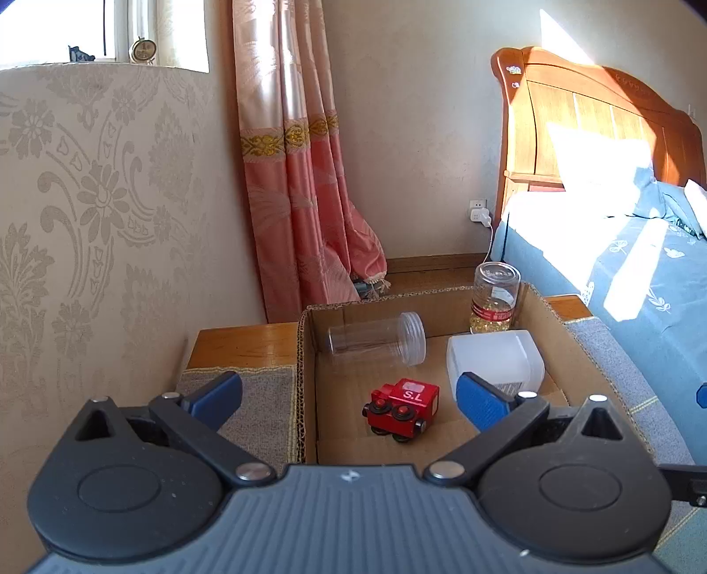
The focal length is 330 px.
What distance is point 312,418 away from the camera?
0.25 meters

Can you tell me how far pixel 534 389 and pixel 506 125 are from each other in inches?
45.72

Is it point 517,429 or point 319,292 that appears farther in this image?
point 319,292

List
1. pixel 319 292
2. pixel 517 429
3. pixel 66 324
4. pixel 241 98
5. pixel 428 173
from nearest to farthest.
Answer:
pixel 517 429 < pixel 66 324 < pixel 241 98 < pixel 319 292 < pixel 428 173

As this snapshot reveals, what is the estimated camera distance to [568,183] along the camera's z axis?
41.36 inches

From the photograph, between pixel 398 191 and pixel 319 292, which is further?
pixel 398 191

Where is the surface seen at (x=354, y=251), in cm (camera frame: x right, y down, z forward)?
(1.7, -15.8, 114.6)

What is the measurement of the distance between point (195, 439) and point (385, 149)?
1.31 metres

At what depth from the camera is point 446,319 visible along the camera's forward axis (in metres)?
0.35

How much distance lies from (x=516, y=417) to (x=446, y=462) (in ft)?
0.10

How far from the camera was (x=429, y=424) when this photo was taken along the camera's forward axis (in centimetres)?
26.1

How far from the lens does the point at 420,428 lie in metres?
0.24

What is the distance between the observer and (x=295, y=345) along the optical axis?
1.253ft

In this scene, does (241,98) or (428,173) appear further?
(428,173)

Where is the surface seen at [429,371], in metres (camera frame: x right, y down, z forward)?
(0.081, 0.076, 0.321)

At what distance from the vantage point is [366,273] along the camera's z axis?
46.11 inches

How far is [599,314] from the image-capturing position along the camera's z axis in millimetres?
696

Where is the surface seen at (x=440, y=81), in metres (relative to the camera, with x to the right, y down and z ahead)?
(0.359, -0.846, 1.063)

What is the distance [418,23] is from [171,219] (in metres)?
1.20

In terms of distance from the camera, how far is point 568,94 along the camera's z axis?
0.96 meters

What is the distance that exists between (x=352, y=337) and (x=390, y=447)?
0.11 metres

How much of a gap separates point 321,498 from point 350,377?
27.1cm

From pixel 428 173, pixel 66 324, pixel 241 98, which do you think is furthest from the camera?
pixel 428 173
